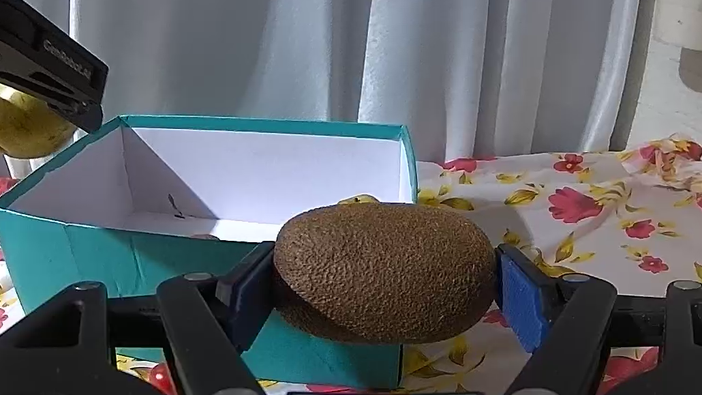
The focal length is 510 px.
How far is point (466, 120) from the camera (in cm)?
63.1
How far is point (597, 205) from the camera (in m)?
0.520
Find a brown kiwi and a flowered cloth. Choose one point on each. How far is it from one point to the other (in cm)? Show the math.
Brown kiwi: pixel (364, 273), depth ≈ 11.7 cm
Flowered cloth: pixel (641, 218), depth ≈ 50.5 cm
Gap in the image plane ≈ 29.4 cm
Depth gap = 50.5 - 11.7 = 38.8 cm
Total distance = √(gap in the image plane² + depth gap²) = √(29.4² + 38.8²) = 48.7 cm
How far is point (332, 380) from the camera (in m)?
0.294
